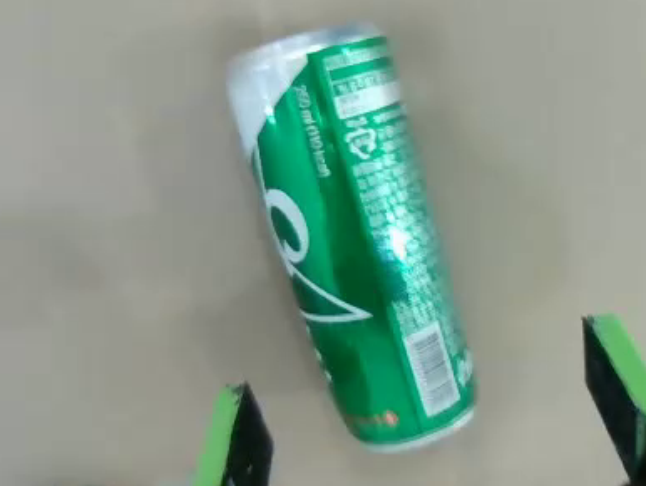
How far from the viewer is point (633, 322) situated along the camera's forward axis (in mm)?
250

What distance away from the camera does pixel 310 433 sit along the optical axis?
24.9 cm

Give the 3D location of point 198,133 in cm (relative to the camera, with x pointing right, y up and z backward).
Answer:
(-4.5, 3.9, -21.4)

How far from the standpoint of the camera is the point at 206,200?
0.220 meters

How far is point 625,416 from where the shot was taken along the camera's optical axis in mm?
111

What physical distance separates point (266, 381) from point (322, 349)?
0.053 meters

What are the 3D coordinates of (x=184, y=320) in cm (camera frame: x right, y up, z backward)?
(-5.4, -3.0, -23.2)

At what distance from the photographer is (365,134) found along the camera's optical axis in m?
0.173

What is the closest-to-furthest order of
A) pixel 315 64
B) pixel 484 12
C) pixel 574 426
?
pixel 315 64 → pixel 484 12 → pixel 574 426

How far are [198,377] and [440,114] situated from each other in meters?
0.140

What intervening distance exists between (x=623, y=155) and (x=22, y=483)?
30.5 centimetres

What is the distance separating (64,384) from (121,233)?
0.072m

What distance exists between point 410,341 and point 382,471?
0.327 ft

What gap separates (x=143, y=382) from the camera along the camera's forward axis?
9.33 inches

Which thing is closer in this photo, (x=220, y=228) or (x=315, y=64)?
(x=315, y=64)

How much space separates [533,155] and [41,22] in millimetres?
195

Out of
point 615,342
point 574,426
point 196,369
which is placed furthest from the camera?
point 574,426

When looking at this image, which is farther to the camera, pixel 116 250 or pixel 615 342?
pixel 116 250

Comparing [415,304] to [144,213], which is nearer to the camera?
[415,304]

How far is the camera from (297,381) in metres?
0.242

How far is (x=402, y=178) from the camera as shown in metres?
0.180

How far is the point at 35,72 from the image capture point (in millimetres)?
203

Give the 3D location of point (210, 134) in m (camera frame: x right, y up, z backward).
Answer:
(-0.041, 0.038, -0.214)
